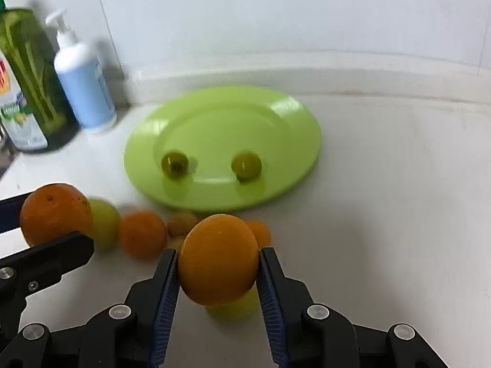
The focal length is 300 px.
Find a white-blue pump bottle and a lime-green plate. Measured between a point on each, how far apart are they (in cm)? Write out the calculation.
White-blue pump bottle: pixel (76, 64), depth ≈ 32.6 cm
Lime-green plate: pixel (214, 124), depth ≈ 36.5 cm
Offset in the image plane ≈ 19.3 cm
Depth offset = 36.5 - 32.6 = 3.9 cm
Straight-line distance = sqrt(offset in the image plane^2 + depth offset^2) = sqrt(19.3^2 + 3.9^2) = 19.7 cm
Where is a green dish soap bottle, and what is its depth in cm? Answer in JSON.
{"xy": [12, 51], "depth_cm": 28.3}
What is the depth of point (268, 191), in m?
0.26
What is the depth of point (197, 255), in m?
0.10
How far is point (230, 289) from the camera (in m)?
0.10
